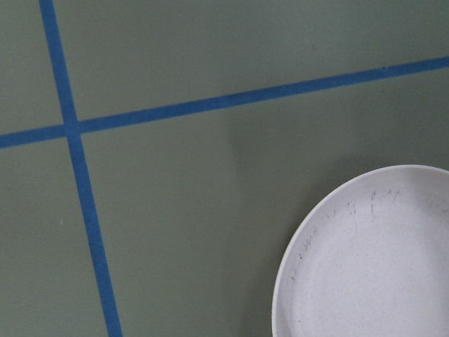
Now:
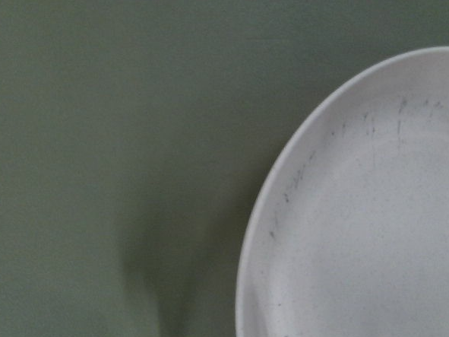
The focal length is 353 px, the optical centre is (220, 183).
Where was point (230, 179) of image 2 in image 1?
[266, 246]
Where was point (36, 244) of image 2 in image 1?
[163, 286]
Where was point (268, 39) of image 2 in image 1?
[285, 164]
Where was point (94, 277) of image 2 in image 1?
[193, 304]
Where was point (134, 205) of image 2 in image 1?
[213, 263]
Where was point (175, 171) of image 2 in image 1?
[235, 243]
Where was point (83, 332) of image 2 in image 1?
[187, 335]
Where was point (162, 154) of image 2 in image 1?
[228, 234]
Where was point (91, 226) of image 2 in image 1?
[191, 276]
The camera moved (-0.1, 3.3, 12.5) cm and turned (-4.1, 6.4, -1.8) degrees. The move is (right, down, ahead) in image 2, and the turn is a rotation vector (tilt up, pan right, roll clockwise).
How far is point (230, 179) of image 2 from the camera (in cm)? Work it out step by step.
Match in image 1: (266, 246)
Lens distortion: small
Without the rotation = (266, 246) rotated by (4.1, -6.4, 1.8) degrees = (224, 221)
Disparity in y = 221 − 179 = 42 px
Pixels from centre = 221 − 183 = 38 px
Depth = (focal length × move down − pixels from centre × move ahead) / disparity = (353 × 3.3 − 38 × 12.5) / 42 = (1164.9 − 475) / 42 = 689.9 / 42 = 16.4 cm
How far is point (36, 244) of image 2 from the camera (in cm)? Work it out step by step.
Match in image 1: (163, 286)
Lens distortion: small
Without the rotation = (163, 286) rotated by (4.1, -6.4, 1.8) degrees = (120, 259)
Disparity in x = 120 − 36 = 84 px
Pixels from centre = 120 − 220 = -100 px
Depth = (focal length × move right − pixels from centre × move ahead) / disparity = (353 × (-0.1) − (-100) × 12.5) / 84 = (-35.3 − (-1250)) / 84 = 1214.7 / 84 = 14.5 cm
